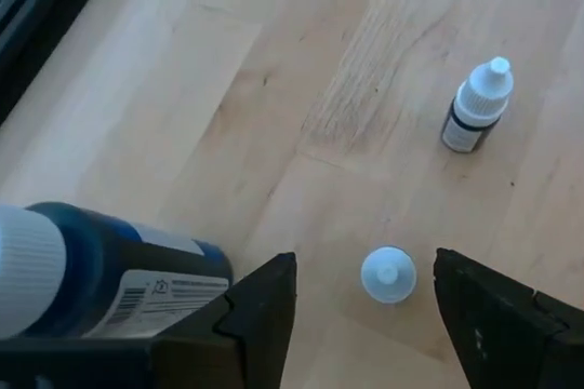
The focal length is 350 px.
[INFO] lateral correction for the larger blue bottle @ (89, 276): Left.
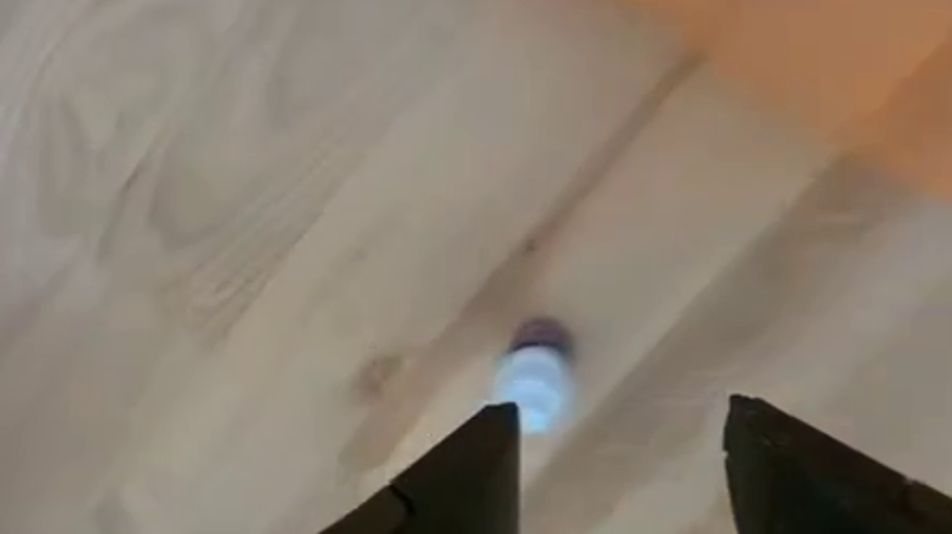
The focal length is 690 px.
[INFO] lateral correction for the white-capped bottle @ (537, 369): Left.
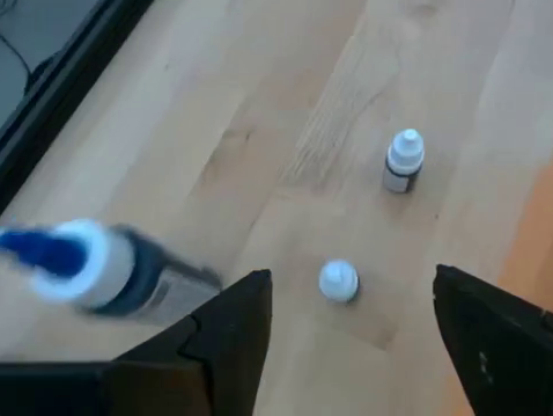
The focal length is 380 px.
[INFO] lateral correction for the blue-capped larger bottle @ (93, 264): Left.
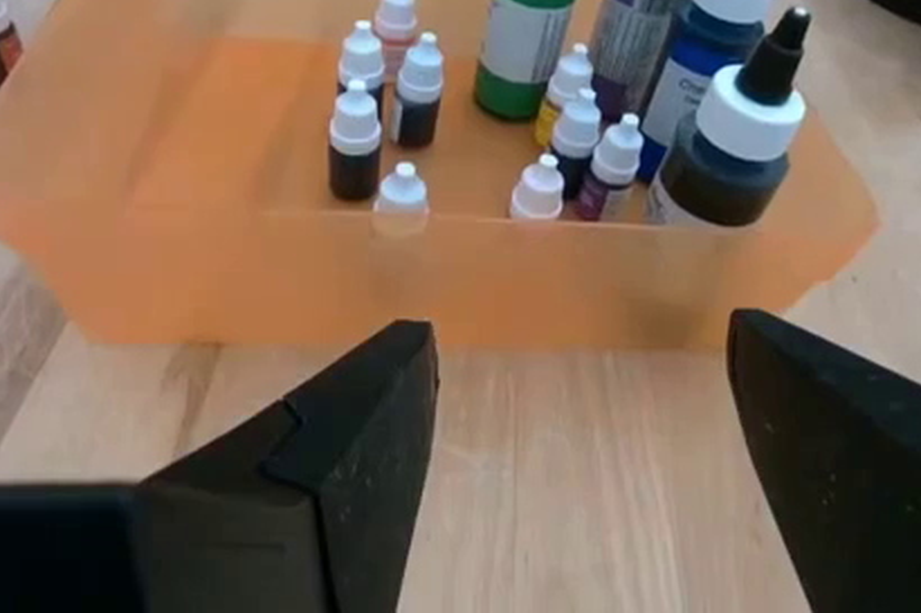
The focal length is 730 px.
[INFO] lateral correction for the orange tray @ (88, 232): Left.
